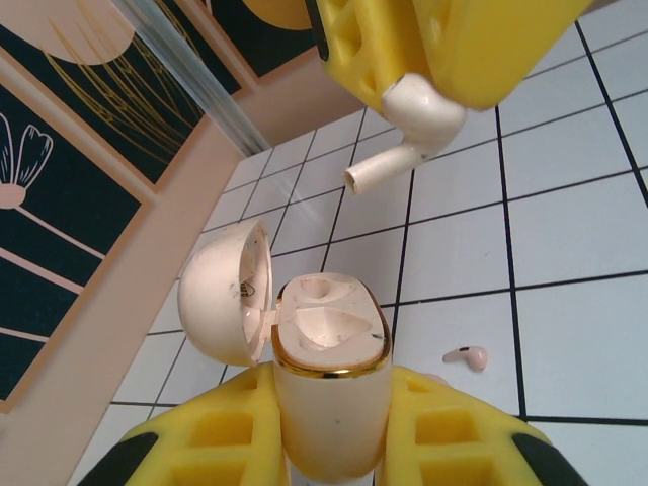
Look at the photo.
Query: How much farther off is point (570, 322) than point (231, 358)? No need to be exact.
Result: 8in
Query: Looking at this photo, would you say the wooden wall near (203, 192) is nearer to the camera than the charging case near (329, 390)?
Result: No
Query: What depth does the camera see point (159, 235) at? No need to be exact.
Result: 25in
